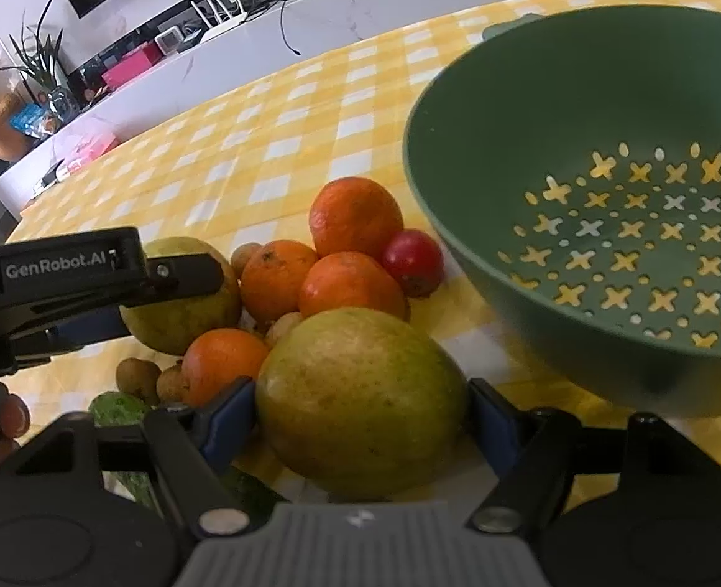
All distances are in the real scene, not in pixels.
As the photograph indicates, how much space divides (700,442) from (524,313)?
91 mm

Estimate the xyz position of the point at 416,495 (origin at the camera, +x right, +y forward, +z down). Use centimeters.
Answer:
(1.9, 15.0, 7.0)

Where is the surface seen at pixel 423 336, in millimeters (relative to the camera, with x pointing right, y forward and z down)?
(18, 129, 12)

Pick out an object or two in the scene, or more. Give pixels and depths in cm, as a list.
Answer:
- bumpy dark green vegetable (117,409): 18.9 cm
- reddish blush (362,403): 11.3 cm
- small red fruit (413,261): 20.2 cm

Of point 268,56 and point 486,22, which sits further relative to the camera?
point 268,56

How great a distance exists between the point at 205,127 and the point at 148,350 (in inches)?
12.75

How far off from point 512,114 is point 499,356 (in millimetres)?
110

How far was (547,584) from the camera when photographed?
0.04 metres

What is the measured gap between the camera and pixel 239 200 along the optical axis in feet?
1.11

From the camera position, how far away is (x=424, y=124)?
162mm

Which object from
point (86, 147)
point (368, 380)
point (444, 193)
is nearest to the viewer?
point (368, 380)

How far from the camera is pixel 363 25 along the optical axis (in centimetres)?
148.8

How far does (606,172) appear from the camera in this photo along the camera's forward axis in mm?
216

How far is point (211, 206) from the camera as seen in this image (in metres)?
0.35

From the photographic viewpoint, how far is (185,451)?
77 mm

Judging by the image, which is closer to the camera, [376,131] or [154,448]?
[154,448]

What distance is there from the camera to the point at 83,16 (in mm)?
1517

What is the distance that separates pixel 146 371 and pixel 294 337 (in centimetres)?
13.5
